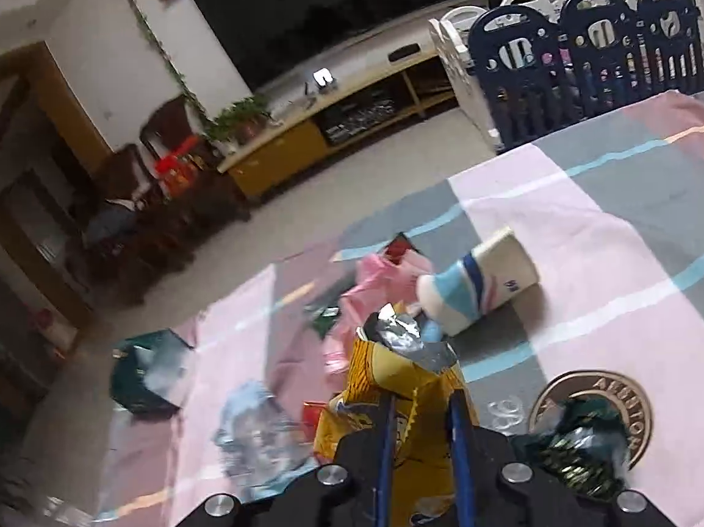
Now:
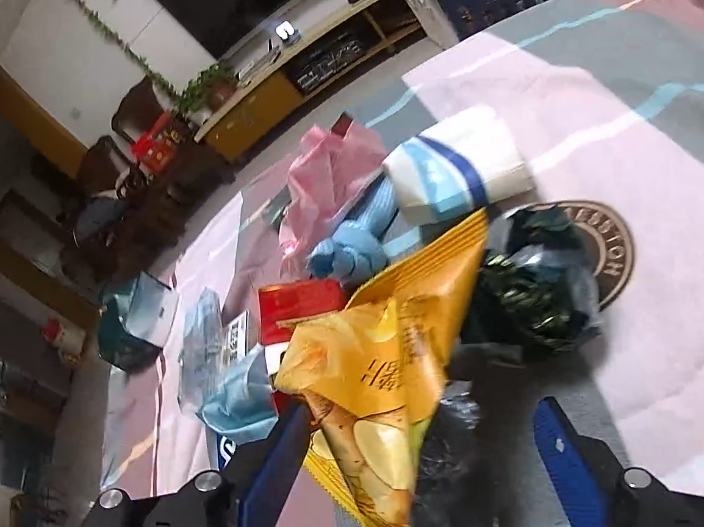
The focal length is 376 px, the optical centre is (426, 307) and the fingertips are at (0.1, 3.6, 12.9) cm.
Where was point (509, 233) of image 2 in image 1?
[561, 417]
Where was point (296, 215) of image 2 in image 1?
[348, 338]
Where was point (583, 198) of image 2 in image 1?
[616, 371]
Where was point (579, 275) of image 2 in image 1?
[620, 453]
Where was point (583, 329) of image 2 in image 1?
[617, 492]
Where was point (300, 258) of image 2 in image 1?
[346, 378]
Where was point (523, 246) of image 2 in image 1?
[574, 428]
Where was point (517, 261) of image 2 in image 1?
[574, 443]
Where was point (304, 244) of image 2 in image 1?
[352, 366]
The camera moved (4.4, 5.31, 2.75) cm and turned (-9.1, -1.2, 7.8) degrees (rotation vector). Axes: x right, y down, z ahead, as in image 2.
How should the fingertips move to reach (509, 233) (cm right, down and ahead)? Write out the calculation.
In image 1: (561, 417)
Lens distortion: too large to triangulate
Depth by eye ≈ 16.0 cm
Right of the camera ≈ 3.7 cm
Down from the camera ≈ -3.3 cm
Offset = (right, down, depth) − fingertips = (3.7, -3.3, 16.0) − (0.1, 3.6, 12.9) = (3.6, -6.9, 3.1) cm
Would the fingertips close on that exact spot? no
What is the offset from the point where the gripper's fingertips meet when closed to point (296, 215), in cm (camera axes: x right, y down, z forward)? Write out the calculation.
In image 1: (348, 338)
Lens distortion: too large to triangulate
Depth by eye ≈ 24.9 cm
Right of the camera ≈ -9.1 cm
Down from the camera ≈ -6.5 cm
Offset = (right, down, depth) − fingertips = (-9.1, -6.5, 24.9) − (0.1, 3.6, 12.9) = (-9.2, -10.1, 12.0) cm
Would the fingertips close on that exact spot? no
